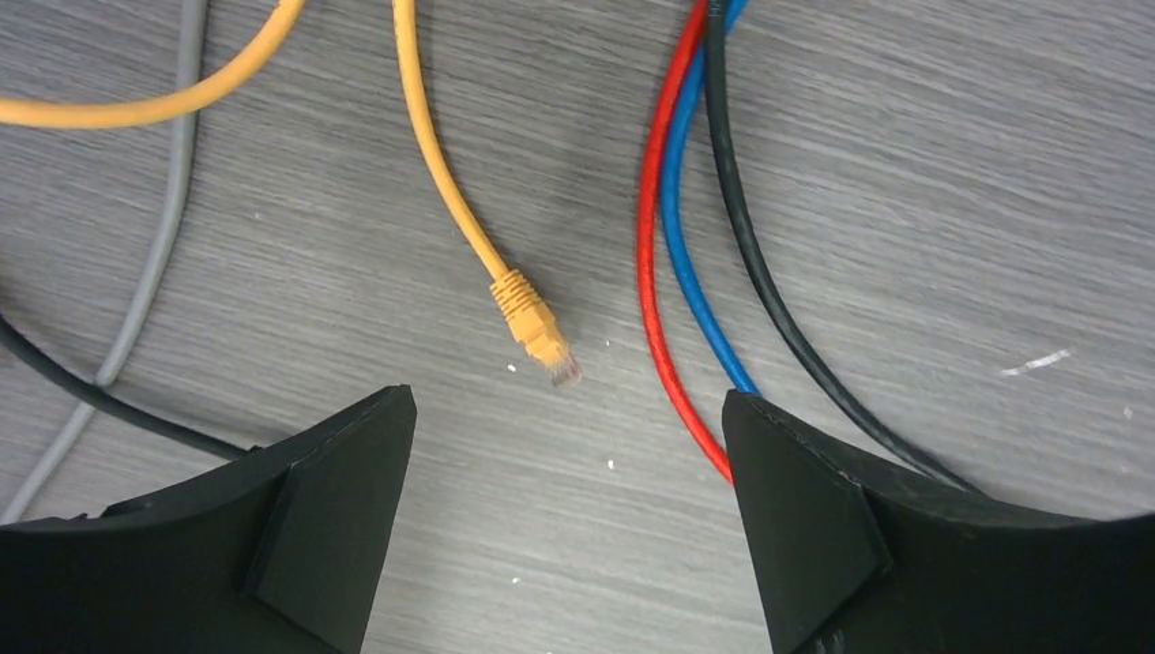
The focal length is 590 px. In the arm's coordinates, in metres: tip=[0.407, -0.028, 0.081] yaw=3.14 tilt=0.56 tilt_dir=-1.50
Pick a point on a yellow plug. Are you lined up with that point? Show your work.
Yellow plug: pixel (527, 314)
Spot straight below the gripper: (576, 321)
Gap right in the image ≈ -0.016 m
Gap up in the image ≈ 0.007 m
Image right, in the arm's axes = (cos(yaw), sin(yaw)) = (cos(3.14), sin(3.14)) = (-1.000, 0.002)
Image up, in the arm's axes = (-sin(yaw), cos(yaw)) = (-0.002, -1.000)
Move = gap right * image right + gap up * image up = -0.016 * (-1.000, 0.002) + 0.007 * (-0.002, -1.000) = (0.016, -0.007) m
New position = tip + move = (0.407, -0.028) + (0.016, -0.007) = (0.423, -0.035) m
Distance to move = sqrt(0.016^2 + (-0.007)^2) = 0.017 m
Lined up (within 0.02 m)? 0.017 < 0.02, so yes
